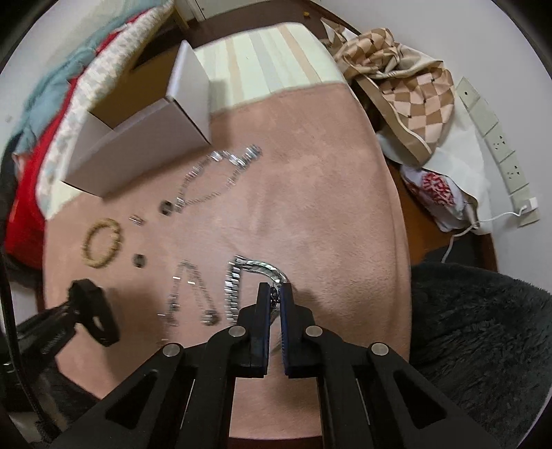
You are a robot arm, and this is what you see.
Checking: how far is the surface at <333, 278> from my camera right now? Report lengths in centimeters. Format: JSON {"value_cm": 14.6}
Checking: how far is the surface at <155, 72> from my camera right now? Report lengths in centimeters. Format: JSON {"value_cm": 17.2}
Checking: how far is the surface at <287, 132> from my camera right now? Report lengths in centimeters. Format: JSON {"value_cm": 17.5}
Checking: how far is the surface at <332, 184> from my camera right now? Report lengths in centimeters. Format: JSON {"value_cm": 15.9}
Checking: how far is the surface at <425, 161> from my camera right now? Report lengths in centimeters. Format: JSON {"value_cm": 42.2}
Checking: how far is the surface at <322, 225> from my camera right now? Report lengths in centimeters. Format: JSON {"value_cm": 15.5}
